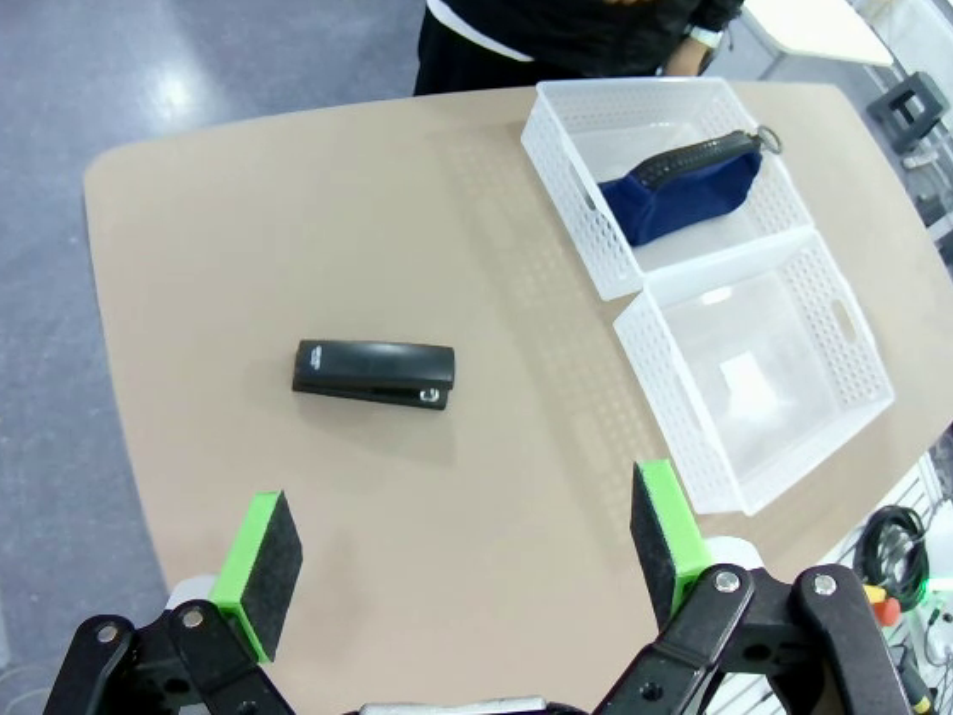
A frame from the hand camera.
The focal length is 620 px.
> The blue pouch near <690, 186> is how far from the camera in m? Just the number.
0.567
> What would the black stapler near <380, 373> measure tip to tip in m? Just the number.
0.112
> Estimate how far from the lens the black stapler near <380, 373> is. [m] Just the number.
0.427
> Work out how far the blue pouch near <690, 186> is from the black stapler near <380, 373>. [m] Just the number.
0.371
